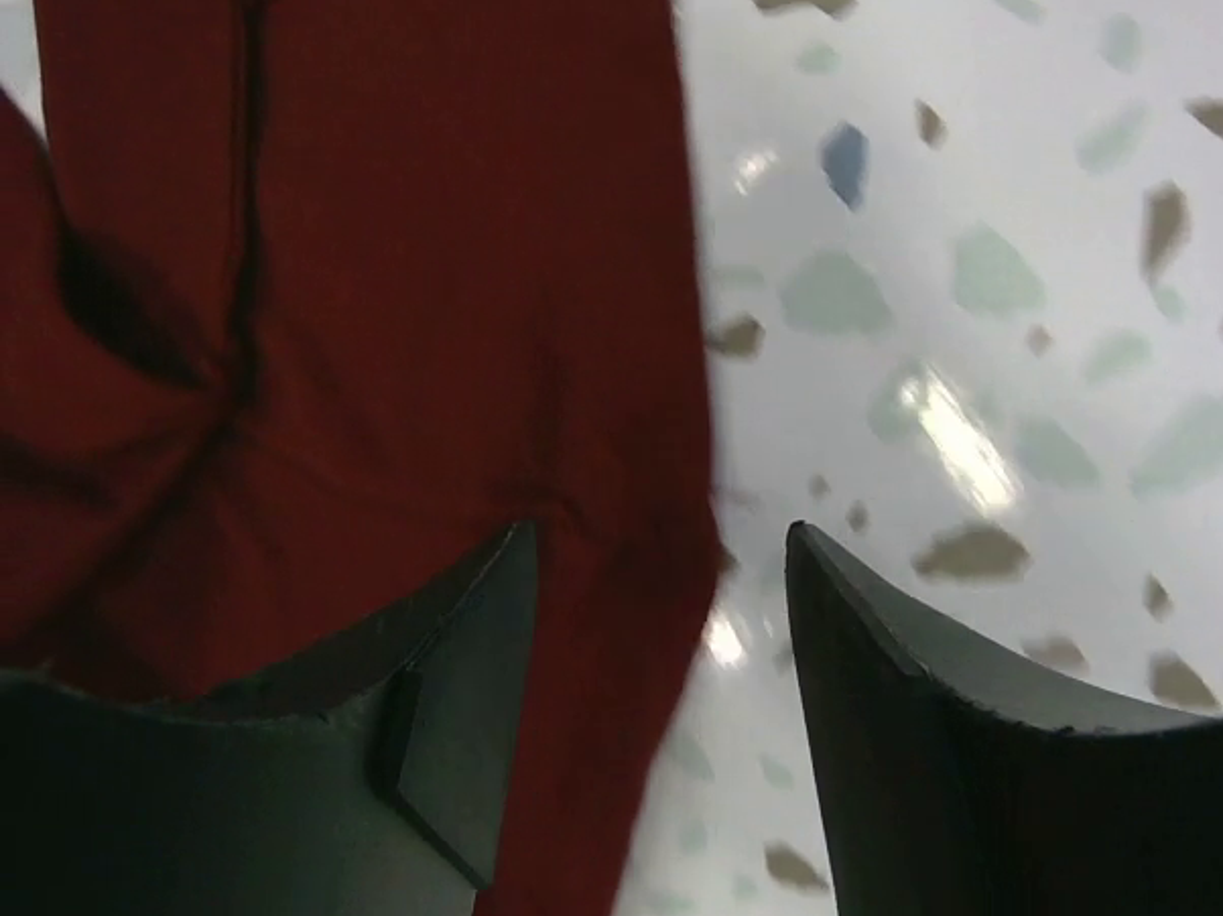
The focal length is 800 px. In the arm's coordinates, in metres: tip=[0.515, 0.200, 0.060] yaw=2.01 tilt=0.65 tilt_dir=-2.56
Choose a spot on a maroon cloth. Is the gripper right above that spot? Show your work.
Maroon cloth: pixel (350, 307)
Going straight down, the gripper lands at: (679, 483)
Offset right in the picture ≈ -0.078 m
Offset up in the picture ≈ 0.040 m
Picture right, in the arm's axes = (cos(yaw), sin(yaw)) = (cos(2.01), sin(2.01)) = (-0.425, 0.905)
Picture up, in the arm's axes = (-sin(yaw), cos(yaw)) = (-0.905, -0.425)
Move = offset right × picture right + offset up × picture up = -0.078 × (-0.425, 0.905) + 0.040 × (-0.905, -0.425) = (-0.003, -0.088) m
Target = tip + move = (0.515, 0.200) + (-0.003, -0.088) = (0.512, 0.112) m
Distance to move = √((-0.003)² + (-0.088)²) = 0.088 m
Lined up (within 0.02 m)? 0.088 ≥ 0.02, so no
